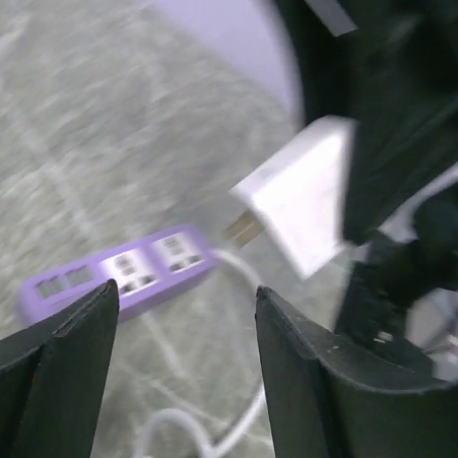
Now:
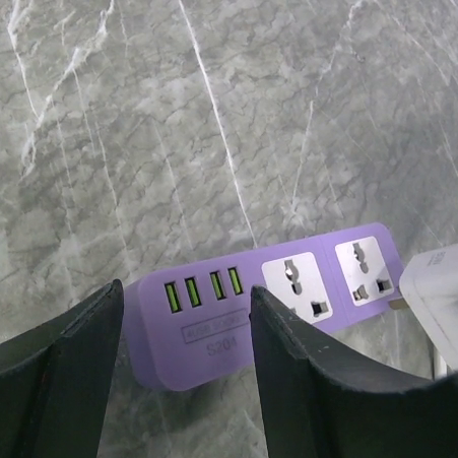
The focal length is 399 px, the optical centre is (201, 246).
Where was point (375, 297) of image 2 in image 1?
[187, 266]
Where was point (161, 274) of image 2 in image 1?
[33, 278]
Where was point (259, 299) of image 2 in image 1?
on the gripper
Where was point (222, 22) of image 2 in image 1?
[57, 130]
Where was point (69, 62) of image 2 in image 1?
out of view
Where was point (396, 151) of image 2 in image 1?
[206, 180]
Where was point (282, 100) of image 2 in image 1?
[111, 167]
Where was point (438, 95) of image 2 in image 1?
[232, 139]
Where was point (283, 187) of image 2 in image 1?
[122, 220]
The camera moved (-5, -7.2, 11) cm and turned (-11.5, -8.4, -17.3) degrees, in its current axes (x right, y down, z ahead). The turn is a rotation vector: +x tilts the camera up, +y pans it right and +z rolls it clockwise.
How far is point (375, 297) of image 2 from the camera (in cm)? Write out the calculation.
Same point in image 1: (187, 266)
Lens distortion: small
With the camera's turn undone = (187, 266) rotated by (11.5, 8.4, 17.3) degrees = (252, 190)
Parallax in x = 252 − 375 = -123 px
Pixels from centre = 252 − 201 = 51 px
Depth = (focal length × move right − pixels from centre × move ahead) / parallax = (399 × (-5) − 51 × 11) / (-123) = (-1995 − 561) / (-123) = -2556 / (-123) = 20.8 cm
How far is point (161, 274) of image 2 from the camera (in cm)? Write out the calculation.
Same point in image 1: (33, 278)
Lens distortion: small
With the camera's turn undone = (33, 278) rotated by (11.5, 8.4, 17.3) degrees = (106, 158)
Parallax in y = 158 − 274 = -116 px
Pixels from centre = 158 − 246 = -88 px
Depth = (focal length × move down − pixels from centre × move ahead) / parallax = (399 × (-7.2) − (-88) × 11) / (-116) = (-2872.8 − (-968)) / (-116) = -1904.8 / (-116) = 16.4 cm
